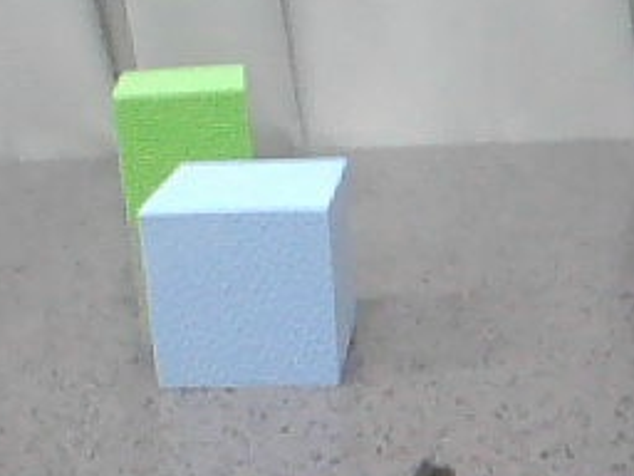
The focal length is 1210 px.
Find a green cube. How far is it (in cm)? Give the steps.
Location: (179, 115)
Edge pixels: (121, 146), (249, 132)
Apparent size = sqrt((249 - 121)^2 + (146 - 132)^2) = 129 px
Real size: about 5.9 cm
Distance = focal length * real size / apparent size = 1210 * 5.9 / 129 = 55.3 cm
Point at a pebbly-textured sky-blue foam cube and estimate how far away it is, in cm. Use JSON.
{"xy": [243, 239], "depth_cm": 37.8}
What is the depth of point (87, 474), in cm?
34.7
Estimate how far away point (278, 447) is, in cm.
35.6
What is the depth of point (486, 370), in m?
0.401
